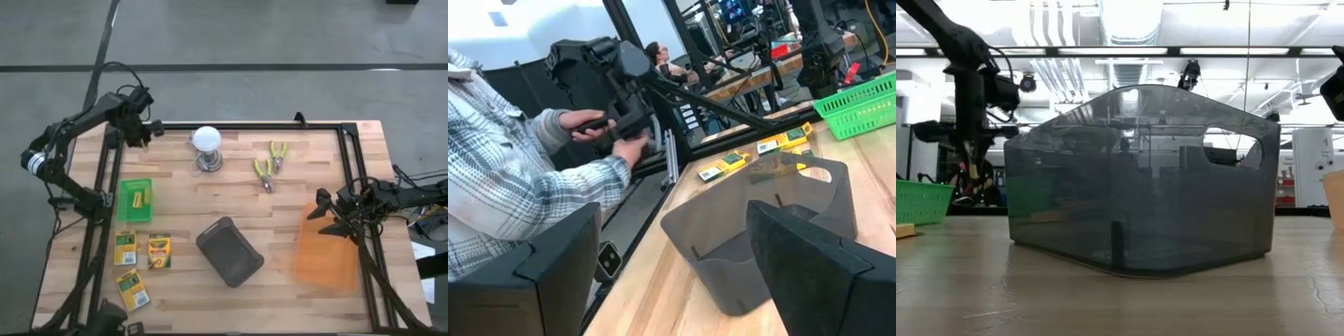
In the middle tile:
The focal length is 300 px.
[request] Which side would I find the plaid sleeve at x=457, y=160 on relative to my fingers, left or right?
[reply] left
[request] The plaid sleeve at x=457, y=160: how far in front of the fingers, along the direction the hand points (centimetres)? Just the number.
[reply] 29.3
